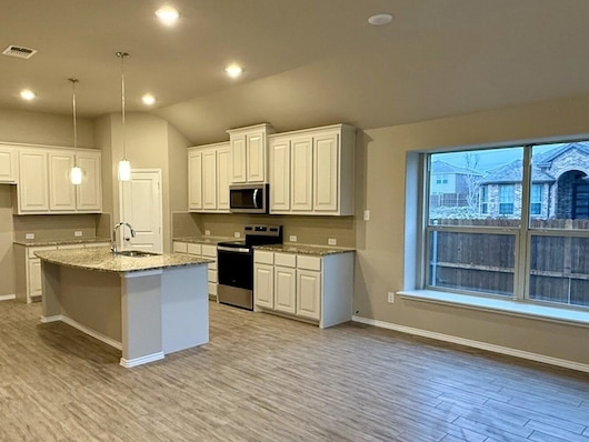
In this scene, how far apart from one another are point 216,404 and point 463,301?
2931 millimetres

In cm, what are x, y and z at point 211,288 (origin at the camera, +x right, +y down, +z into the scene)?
(-131, 104, 689)

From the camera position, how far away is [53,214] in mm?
7118

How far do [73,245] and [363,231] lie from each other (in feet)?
13.4

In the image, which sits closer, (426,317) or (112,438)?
(112,438)

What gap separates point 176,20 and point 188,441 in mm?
2983

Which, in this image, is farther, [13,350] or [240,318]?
[240,318]

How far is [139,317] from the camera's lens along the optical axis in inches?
156

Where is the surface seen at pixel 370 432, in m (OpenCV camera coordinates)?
(0.47, 1.36, 2.97)

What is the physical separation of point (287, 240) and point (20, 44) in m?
4.01

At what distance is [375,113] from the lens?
17.4 feet

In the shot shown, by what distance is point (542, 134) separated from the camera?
4.49 meters

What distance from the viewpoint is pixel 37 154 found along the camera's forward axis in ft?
21.7

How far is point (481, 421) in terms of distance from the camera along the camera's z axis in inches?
127

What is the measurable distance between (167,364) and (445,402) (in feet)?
7.63

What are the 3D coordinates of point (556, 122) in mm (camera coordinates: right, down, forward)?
(2309, -874, 4414)

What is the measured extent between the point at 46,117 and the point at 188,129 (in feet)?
7.35

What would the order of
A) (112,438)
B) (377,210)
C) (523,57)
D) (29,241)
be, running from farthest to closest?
(29,241) → (377,210) → (523,57) → (112,438)

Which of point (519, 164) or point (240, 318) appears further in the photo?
point (240, 318)

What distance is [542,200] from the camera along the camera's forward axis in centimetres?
481

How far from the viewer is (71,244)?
255 inches

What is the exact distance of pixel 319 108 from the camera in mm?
5542

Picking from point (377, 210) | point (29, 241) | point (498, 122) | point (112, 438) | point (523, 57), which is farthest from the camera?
point (29, 241)
